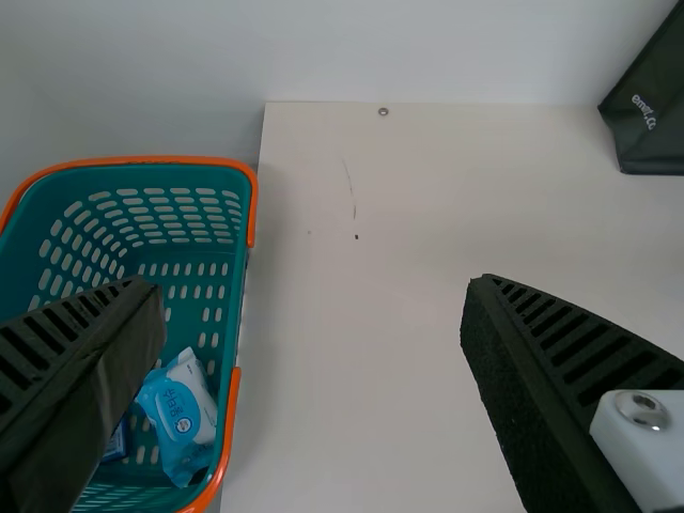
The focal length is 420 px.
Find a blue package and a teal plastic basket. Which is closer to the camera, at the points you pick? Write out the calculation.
Blue package: at (176, 401), depth ≈ 49.9 cm
Teal plastic basket: at (169, 219), depth ≈ 59.0 cm
Comparison: 49.9 < 59.0
Answer: blue package
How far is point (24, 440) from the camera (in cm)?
6.3
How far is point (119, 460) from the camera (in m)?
0.507
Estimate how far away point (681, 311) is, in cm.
46.1
